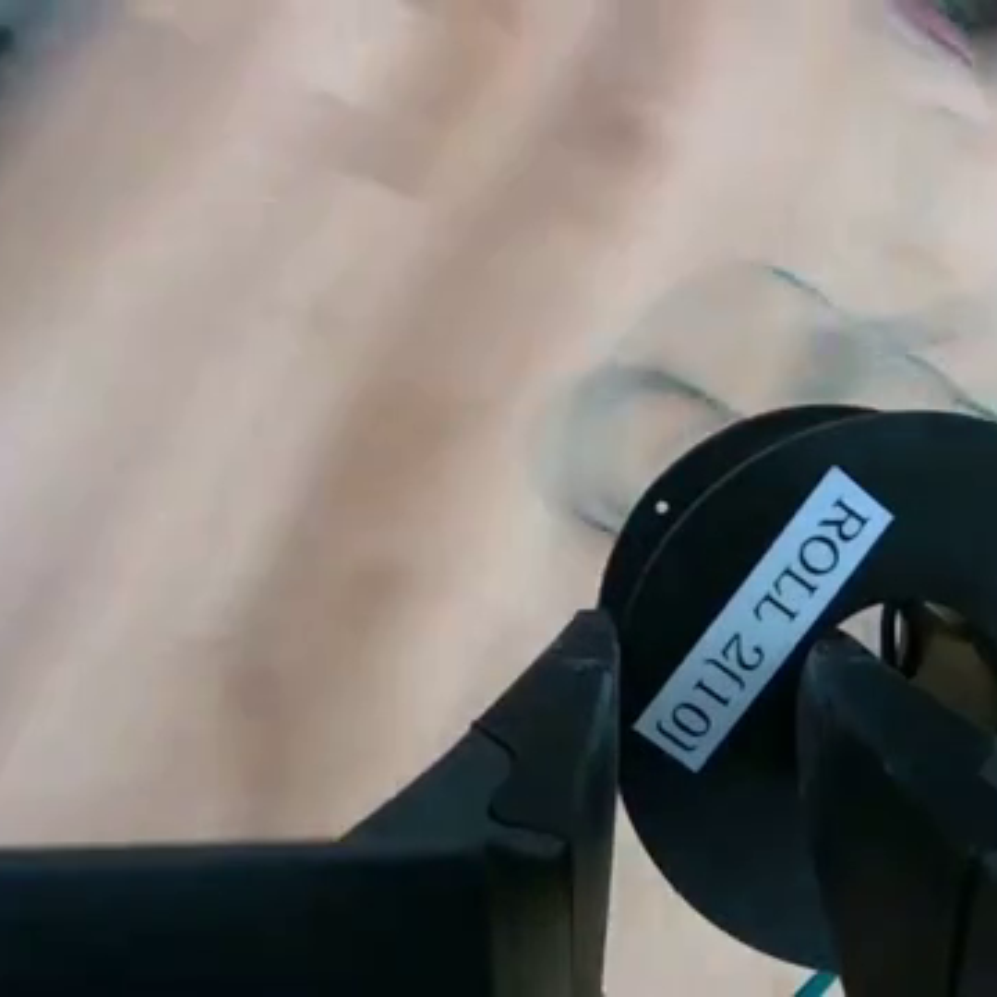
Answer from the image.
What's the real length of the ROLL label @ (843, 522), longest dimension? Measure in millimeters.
Looks like 38 mm.
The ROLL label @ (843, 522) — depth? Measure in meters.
Somewhere near 0.106 m.
